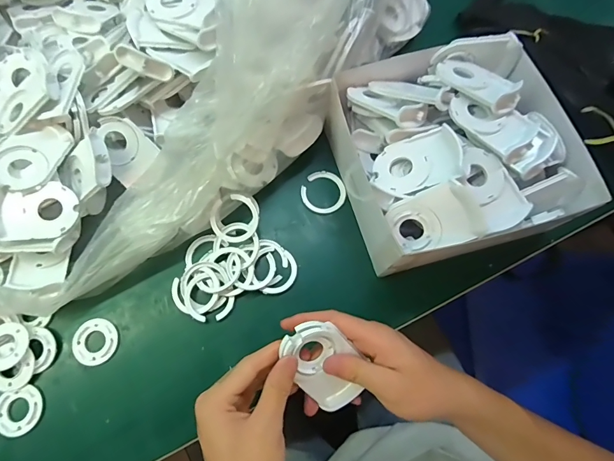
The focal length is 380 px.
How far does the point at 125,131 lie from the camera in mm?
394

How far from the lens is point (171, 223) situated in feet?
1.194

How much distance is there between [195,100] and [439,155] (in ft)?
0.789

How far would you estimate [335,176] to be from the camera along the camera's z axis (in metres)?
0.451

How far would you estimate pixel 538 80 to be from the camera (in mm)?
404

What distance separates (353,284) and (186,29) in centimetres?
32.0

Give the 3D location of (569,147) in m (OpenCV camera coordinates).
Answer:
(0.252, -0.081, 0.389)

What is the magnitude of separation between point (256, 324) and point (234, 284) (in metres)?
0.047

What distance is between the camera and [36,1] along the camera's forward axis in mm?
473

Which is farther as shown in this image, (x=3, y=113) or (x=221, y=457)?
(x=3, y=113)

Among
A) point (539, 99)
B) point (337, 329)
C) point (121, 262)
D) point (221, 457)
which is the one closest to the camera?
point (221, 457)

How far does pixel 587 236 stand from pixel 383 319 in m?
1.178

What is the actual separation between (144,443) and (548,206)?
1.523 feet

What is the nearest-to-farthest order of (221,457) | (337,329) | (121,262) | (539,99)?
1. (221,457)
2. (337,329)
3. (121,262)
4. (539,99)

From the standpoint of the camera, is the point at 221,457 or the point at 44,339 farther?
the point at 44,339

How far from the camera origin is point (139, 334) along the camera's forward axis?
1.271ft

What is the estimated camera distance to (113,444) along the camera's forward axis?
35.6 centimetres

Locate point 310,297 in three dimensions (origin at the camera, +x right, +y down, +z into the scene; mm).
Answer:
(2, 70, 408)

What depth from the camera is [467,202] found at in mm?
332

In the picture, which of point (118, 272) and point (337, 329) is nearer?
point (337, 329)

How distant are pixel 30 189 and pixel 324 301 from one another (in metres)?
0.323

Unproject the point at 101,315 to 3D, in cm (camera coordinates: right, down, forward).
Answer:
(-21.6, 8.8, 38.8)

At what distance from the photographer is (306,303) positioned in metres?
0.406
